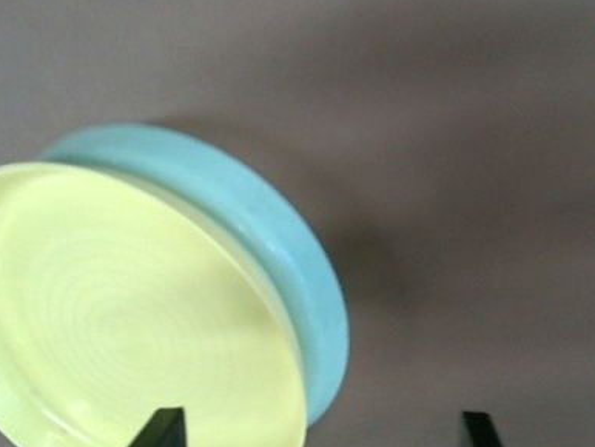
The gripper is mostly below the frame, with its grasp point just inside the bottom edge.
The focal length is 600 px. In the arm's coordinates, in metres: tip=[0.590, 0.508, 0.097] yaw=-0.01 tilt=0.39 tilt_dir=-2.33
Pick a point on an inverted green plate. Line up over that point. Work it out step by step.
Inverted green plate: at (124, 315)
Where the gripper would land: (401, 269)
Offset right in the picture: about -0.114 m
Offset up in the picture: about -0.019 m
Picture right, in the arm's axes = (cos(yaw), sin(yaw)) = (cos(-0.01), sin(-0.01)) = (1.000, -0.010)
Picture up, in the arm's axes = (-sin(yaw), cos(yaw)) = (0.010, 1.000)
Move = offset right * picture right + offset up * picture up = -0.114 * (1.000, -0.010) + (-0.019) * (0.010, 1.000) = (-0.114, -0.018) m
Target = tip + move = (0.590, 0.508) + (-0.114, -0.018) = (0.476, 0.490) m
Distance to move = sqrt((-0.114)^2 + (-0.018)^2) = 0.115 m
Lined up before moving (within 0.02 m)? 0.115 >= 0.02, so no
